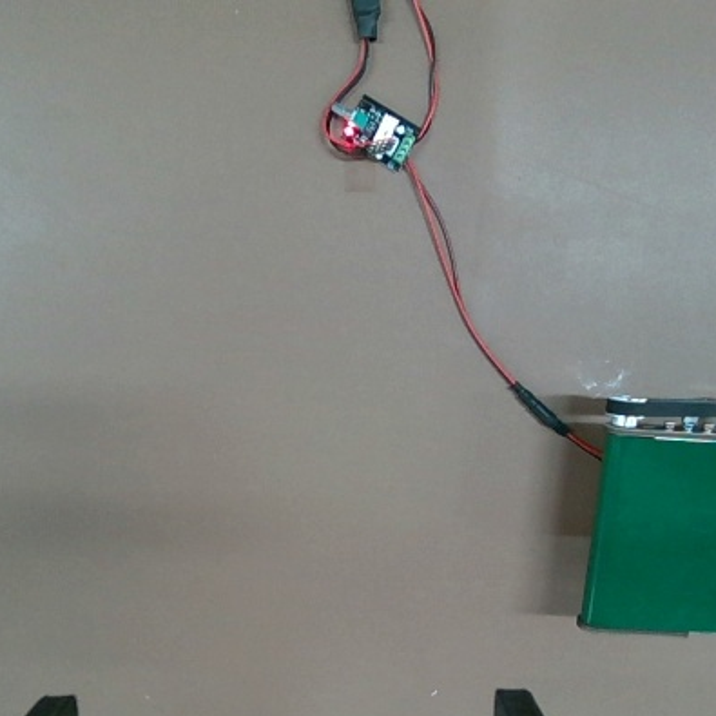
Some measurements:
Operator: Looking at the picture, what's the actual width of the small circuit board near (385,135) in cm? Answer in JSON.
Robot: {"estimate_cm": 3.3}
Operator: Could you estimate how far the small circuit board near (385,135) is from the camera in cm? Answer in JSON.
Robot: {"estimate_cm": 50.9}
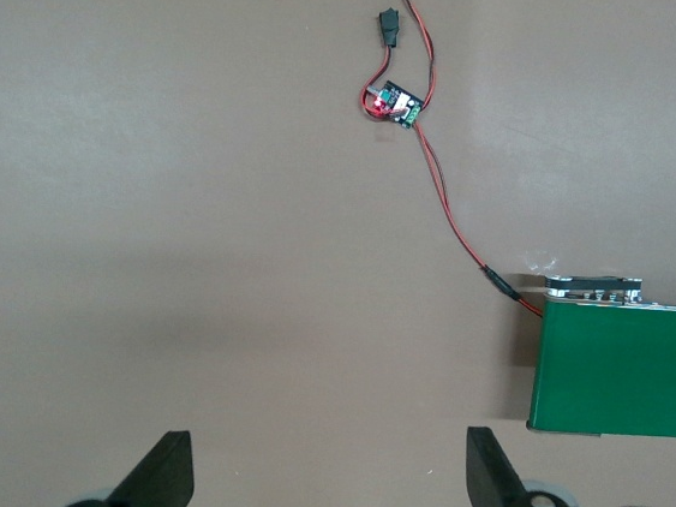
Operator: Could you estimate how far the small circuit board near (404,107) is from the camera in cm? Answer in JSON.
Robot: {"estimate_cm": 52.5}
